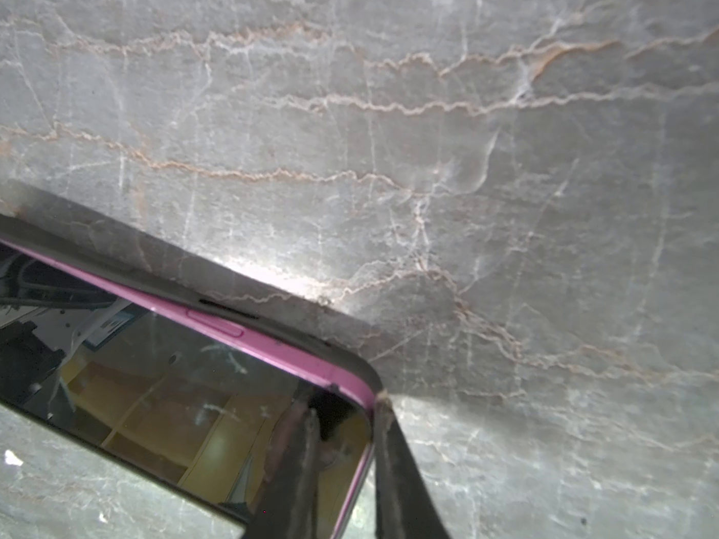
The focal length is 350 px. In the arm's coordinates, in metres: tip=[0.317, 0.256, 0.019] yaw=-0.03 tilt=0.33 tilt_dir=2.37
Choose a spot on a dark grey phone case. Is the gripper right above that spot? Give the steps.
Dark grey phone case: at (157, 284)
Where the gripper would land: (342, 422)
Error right in the image ≈ -0.061 m
Error up in the image ≈ 0.031 m
Image right, in the arm's axes = (cos(yaw), sin(yaw)) = (cos(-0.03), sin(-0.03)) = (1.000, -0.030)
Image up, in the arm's axes = (-sin(yaw), cos(yaw)) = (0.030, 1.000)
Move = error right × image right + error up × image up = -0.061 × (1.000, -0.030) + 0.031 × (0.030, 1.000) = (-0.060, 0.033) m
Goal = tip + move = (0.317, 0.256) + (-0.060, 0.033) = (0.257, 0.289) m
Length of the move = √((-0.060)² + 0.033²) = 0.068 m
Lined up (within 0.02 m)? 0.068 ≥ 0.02, so no
